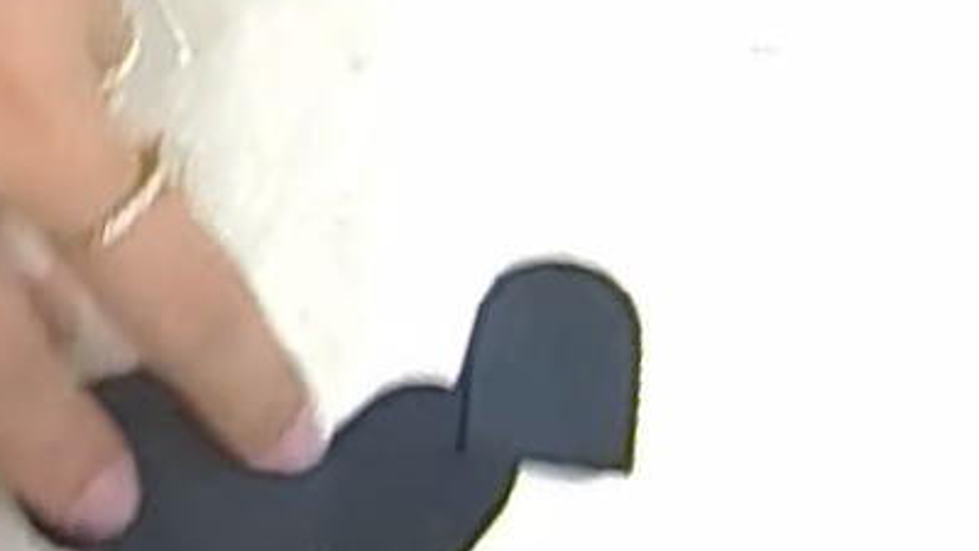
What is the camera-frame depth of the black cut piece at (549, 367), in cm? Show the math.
Opposite edges: (553, 261), (553, 466)
Physical size across the line of sight: about 3.3 cm
Apparent size = 466 - 261 = 205 px
Focal length: about 1920 px
Distance = focal length * physical size / apparent size = 1920 * 3.3 / 205 = 30.9 cm
